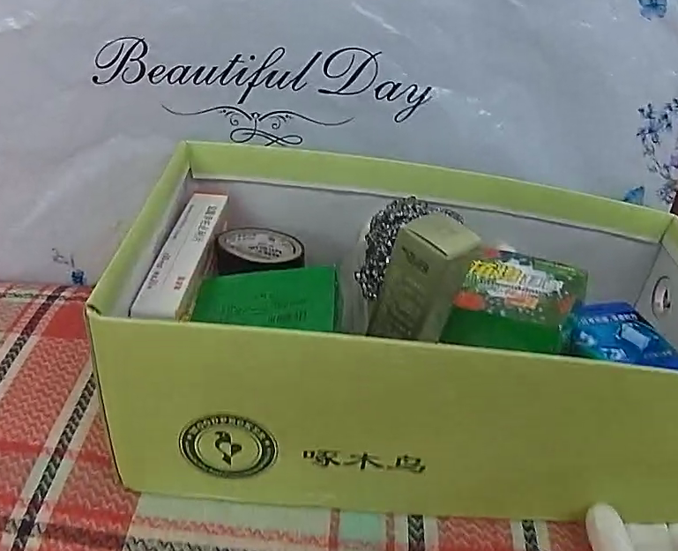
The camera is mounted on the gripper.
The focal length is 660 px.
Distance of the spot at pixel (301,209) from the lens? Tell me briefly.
Estimated at 0.348 m.

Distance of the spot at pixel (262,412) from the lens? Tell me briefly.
Estimated at 0.219 m.

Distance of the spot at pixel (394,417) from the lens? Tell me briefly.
Estimated at 0.220 m.

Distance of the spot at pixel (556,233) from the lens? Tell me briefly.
Estimated at 0.353 m.

